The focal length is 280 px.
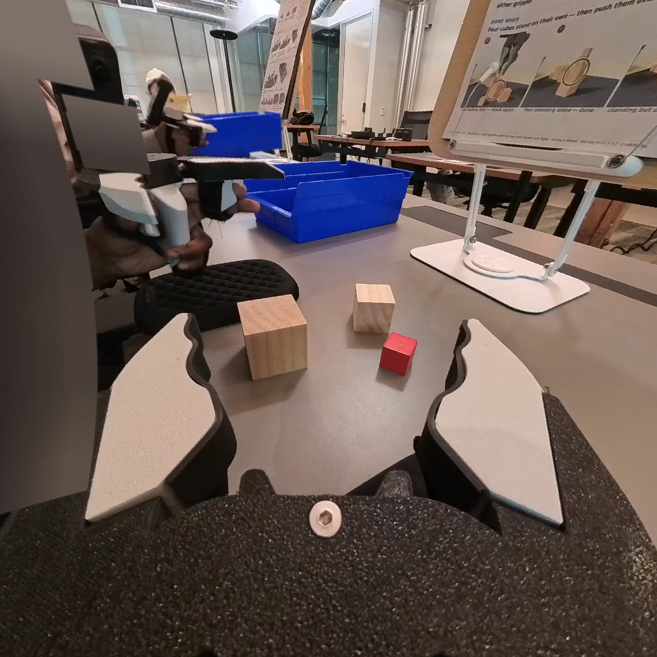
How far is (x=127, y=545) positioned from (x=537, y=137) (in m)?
0.47

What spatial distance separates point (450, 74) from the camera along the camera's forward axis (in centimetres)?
39.7

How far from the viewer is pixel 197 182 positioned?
10.97 inches

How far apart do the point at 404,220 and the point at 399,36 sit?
21.522 feet

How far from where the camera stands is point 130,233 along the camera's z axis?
9.84 inches

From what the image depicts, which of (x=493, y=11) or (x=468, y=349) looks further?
(x=493, y=11)

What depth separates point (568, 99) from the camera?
0.972 feet

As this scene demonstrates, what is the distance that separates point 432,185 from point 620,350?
2.91m

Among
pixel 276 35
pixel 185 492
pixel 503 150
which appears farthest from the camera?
pixel 276 35

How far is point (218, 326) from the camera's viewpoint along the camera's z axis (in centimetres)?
29.8

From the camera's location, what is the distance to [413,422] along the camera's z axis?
0.698 feet

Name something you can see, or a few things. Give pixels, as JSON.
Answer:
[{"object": "black floor lamp", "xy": [227, 67]}]

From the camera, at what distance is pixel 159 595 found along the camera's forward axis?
0.04 m

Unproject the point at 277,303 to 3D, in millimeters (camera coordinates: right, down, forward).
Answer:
(-46, -22, 248)

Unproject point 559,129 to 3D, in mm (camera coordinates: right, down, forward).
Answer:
(254, -218, 303)

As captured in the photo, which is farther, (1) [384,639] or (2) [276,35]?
(2) [276,35]

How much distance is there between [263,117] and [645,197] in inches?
71.23

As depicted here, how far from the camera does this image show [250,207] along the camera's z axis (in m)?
0.30
